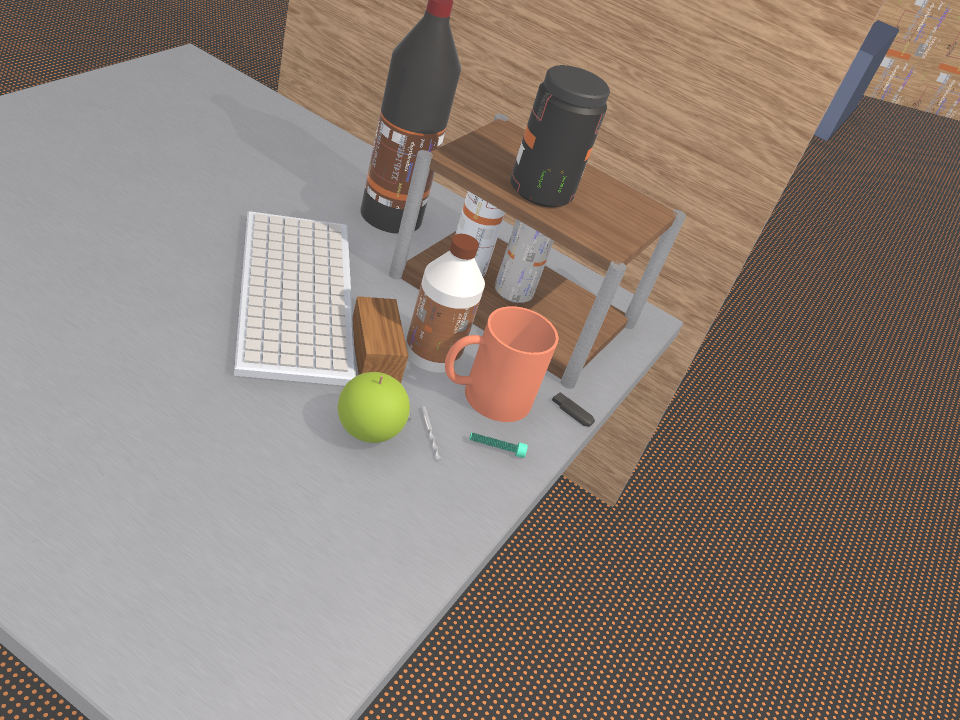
Question: At what distance from the camera does the block near (x=379, y=337) appear? Use cm. Digits only.
Answer: 104.4

Question: How far do you reckon the jar near (x=559, y=135) is from the block near (x=379, y=337)? Use cm. Digits only.
Answer: 29.7

Question: hey which is further back, the surface at (x=644, y=285) or the jar near (x=559, y=135)
Answer: surface at (x=644, y=285)

Question: Judging from the image, how far is the surface at (x=644, y=285) from the surface at (x=325, y=256)? Use cm. Digits only.
Answer: 41.0

Question: depth from camera for the bolt near (x=501, y=444)
Use cm. Digits only.
Answer: 101.5

Question: Tell me if the surface at (x=446, y=352) is beyond 70cm from the camera. True or false?
Answer: True.

Question: Verify: the surface at (x=301, y=169) has smaller depth from the camera than the surface at (x=292, y=353). True or false?
Answer: False.

